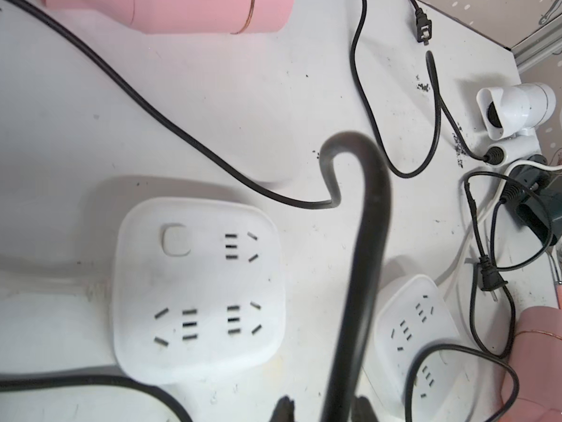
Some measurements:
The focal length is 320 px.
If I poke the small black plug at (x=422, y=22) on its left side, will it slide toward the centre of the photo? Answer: no
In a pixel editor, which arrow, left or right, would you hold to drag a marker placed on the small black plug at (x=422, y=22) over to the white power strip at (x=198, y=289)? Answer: left
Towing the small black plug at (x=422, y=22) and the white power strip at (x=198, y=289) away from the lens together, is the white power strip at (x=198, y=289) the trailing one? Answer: yes
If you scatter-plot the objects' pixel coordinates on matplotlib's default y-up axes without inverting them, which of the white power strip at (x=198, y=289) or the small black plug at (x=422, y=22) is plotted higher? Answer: the white power strip
